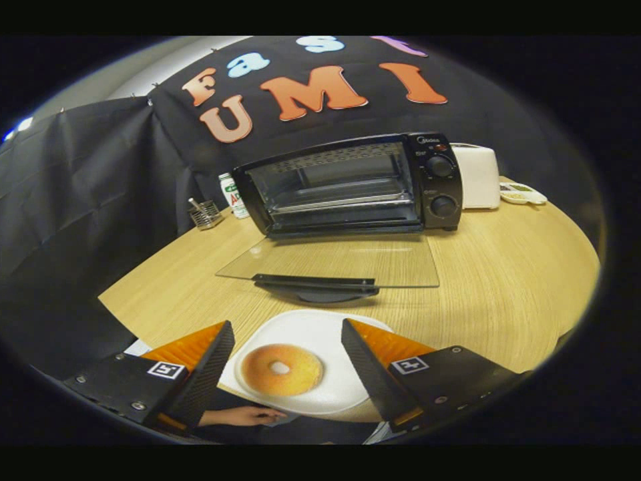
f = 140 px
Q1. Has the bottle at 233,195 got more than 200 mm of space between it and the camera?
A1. Yes.

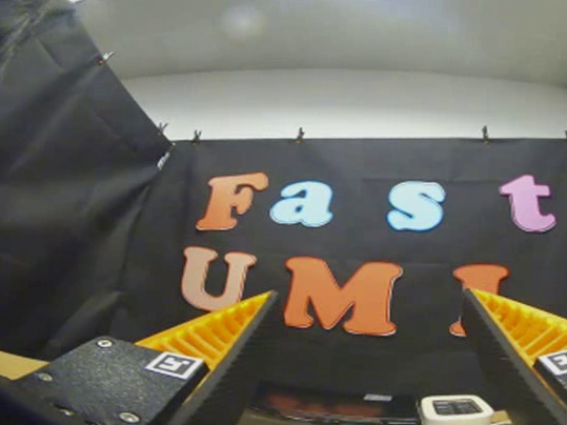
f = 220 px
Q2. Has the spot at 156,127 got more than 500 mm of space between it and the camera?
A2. Yes.

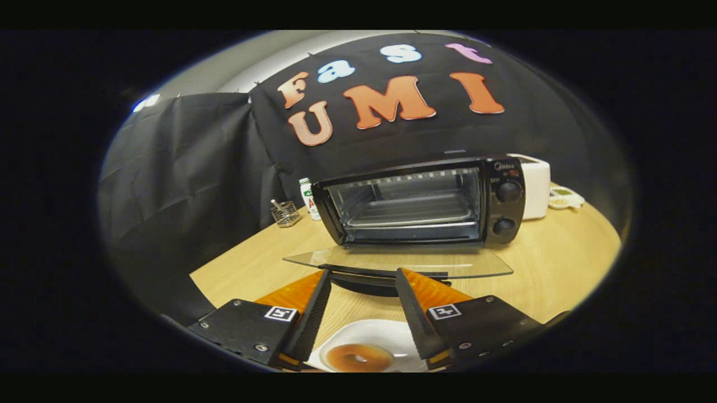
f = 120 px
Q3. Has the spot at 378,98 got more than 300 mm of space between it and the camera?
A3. Yes.

